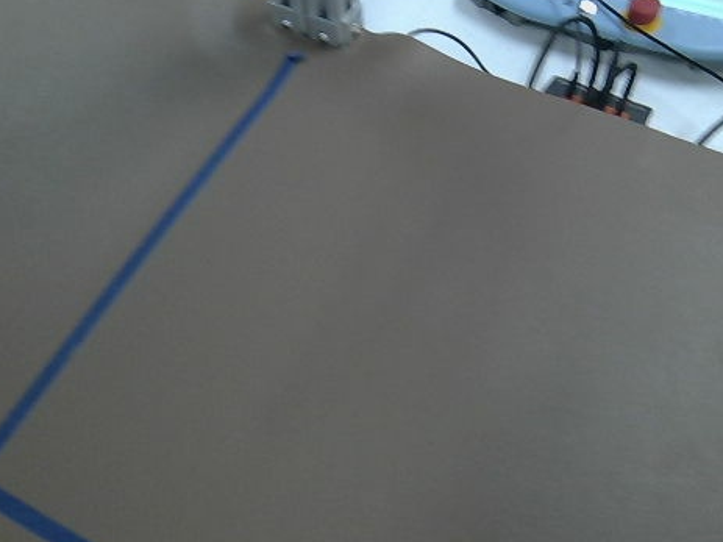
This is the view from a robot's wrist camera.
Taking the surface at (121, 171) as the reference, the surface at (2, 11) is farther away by 9 centimetres.
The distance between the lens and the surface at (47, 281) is 46 centimetres.
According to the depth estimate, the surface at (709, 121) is 63 centimetres from the camera.
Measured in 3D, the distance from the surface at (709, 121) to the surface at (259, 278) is 44 centimetres.
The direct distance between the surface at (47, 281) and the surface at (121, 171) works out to 9 centimetres.
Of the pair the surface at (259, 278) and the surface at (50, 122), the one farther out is the surface at (50, 122).
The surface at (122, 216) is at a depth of 49 centimetres.
